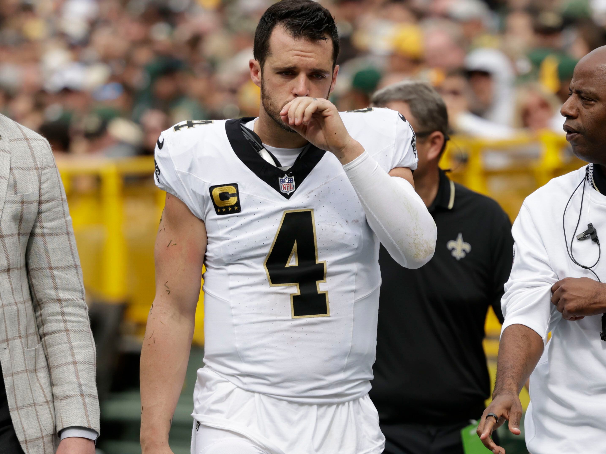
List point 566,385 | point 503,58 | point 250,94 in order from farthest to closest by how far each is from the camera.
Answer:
1. point 250,94
2. point 503,58
3. point 566,385

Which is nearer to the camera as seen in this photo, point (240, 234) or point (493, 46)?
point (240, 234)

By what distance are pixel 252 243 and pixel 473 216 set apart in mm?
2524

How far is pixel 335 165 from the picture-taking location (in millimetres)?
7075

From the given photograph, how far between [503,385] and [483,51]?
444 inches

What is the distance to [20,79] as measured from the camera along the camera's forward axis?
28170 mm

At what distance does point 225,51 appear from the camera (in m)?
24.6

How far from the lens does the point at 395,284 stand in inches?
352

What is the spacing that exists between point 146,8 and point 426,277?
1993cm

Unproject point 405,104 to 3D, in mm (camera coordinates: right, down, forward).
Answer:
(459, -550, 9301)

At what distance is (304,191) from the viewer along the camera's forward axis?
22.6 ft

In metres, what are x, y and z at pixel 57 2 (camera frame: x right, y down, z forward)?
(-4.08, -3.73, 34.49)

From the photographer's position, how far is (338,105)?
664 inches

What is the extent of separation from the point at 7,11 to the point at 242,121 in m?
28.5

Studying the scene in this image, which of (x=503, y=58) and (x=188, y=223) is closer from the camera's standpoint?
(x=188, y=223)

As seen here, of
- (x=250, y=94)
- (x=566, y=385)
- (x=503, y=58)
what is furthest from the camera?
(x=250, y=94)

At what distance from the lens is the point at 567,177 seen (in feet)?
23.5

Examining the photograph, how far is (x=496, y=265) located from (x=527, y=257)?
7.01 ft

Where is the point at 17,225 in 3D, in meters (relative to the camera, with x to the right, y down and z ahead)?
(-0.96, -0.01, 6.98)

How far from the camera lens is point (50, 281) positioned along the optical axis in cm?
711

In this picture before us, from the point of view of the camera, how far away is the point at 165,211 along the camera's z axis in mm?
7083

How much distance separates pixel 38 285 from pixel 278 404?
0.99 meters

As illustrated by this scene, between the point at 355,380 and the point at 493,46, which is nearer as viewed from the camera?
the point at 355,380
